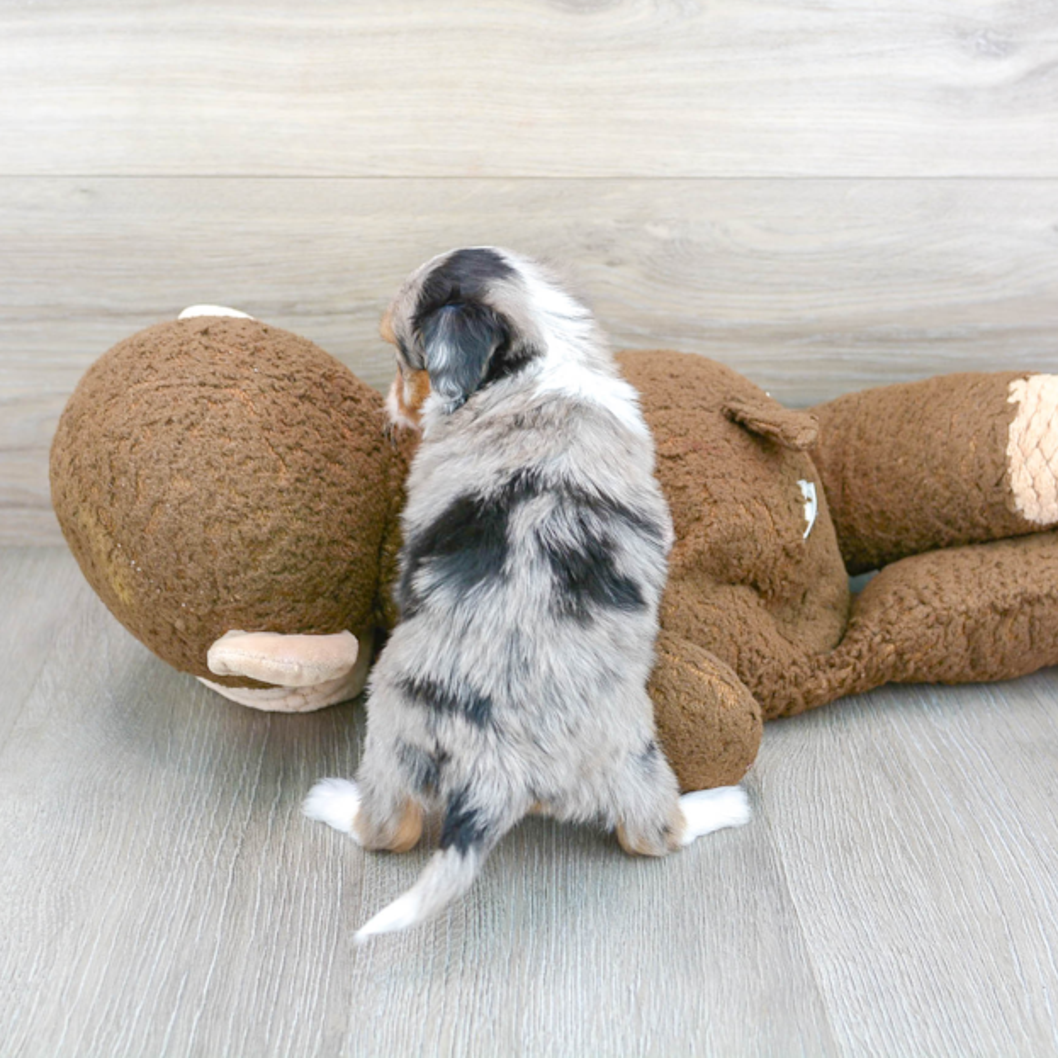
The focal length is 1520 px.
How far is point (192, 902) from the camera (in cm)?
59.2
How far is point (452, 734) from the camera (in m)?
0.556
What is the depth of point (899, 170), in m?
0.749
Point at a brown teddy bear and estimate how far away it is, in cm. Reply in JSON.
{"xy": [756, 505], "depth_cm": 66.7}
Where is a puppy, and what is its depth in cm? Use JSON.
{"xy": [515, 590], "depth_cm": 55.8}
